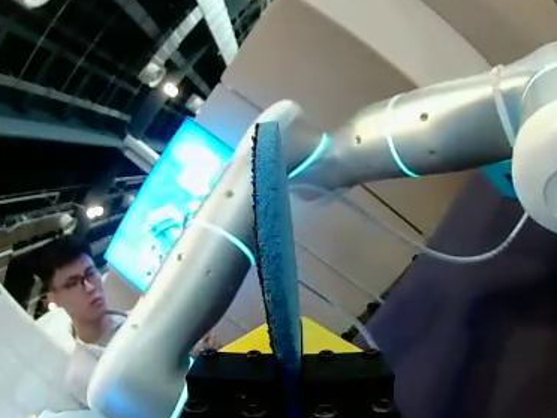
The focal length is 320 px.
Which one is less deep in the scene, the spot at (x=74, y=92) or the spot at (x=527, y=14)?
the spot at (x=527, y=14)

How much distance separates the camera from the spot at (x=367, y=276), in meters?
about 2.1 meters

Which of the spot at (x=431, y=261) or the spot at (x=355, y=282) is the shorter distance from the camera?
the spot at (x=431, y=261)

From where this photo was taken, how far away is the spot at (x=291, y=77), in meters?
about 1.7 meters

